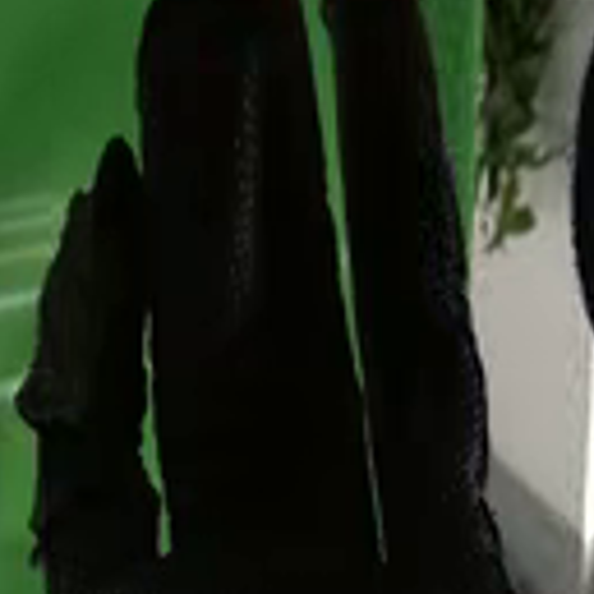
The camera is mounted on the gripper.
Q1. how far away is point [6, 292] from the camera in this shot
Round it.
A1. That's 46 inches.

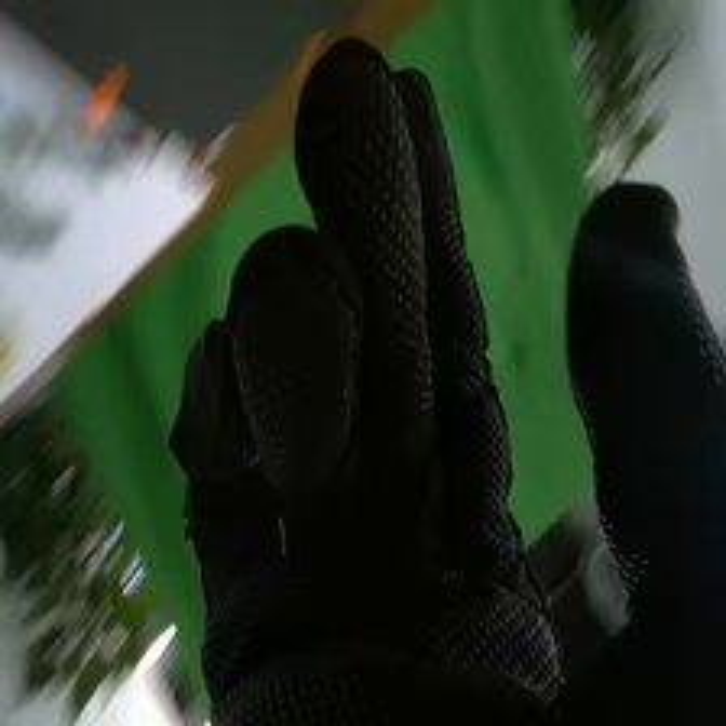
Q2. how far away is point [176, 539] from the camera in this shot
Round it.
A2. That's 52 inches.

